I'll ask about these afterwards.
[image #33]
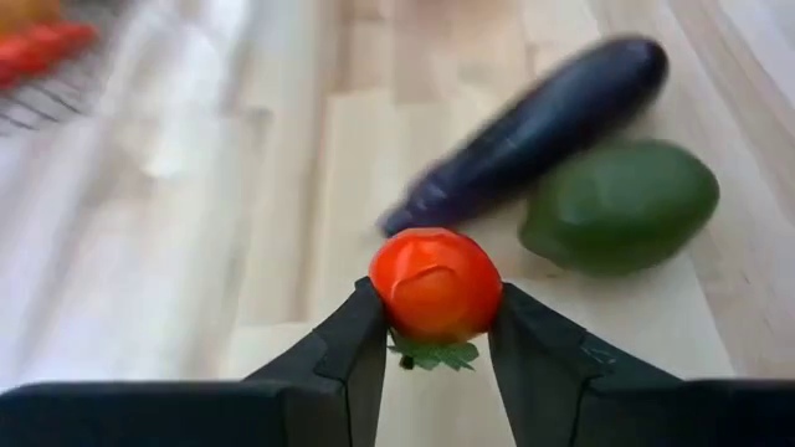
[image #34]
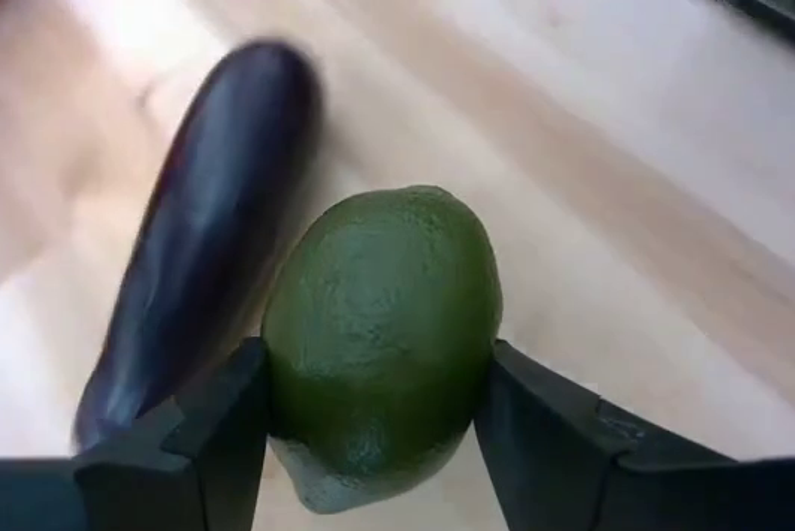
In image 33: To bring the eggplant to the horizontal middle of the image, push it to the left.
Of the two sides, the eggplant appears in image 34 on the left.
